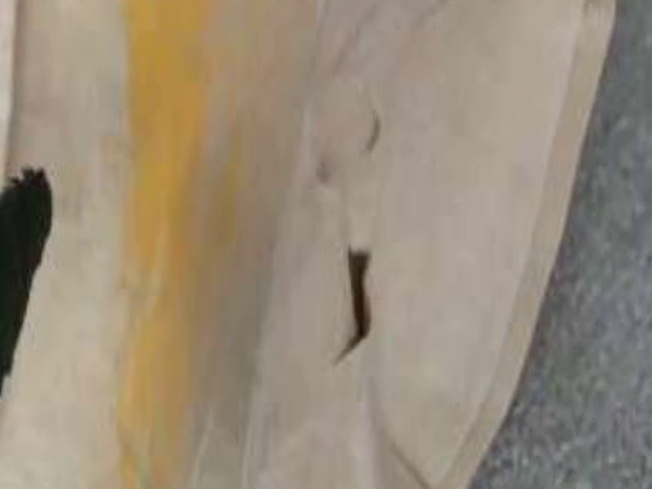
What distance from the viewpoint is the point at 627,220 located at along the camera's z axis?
0.193m

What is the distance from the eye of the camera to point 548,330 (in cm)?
19.9

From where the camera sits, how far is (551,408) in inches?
7.92

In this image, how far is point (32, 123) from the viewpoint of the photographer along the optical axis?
0.496 feet

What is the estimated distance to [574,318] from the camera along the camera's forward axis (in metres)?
0.198

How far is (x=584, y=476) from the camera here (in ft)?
0.660

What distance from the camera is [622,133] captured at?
0.192 metres

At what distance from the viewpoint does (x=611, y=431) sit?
199 mm

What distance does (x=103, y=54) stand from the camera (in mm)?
144
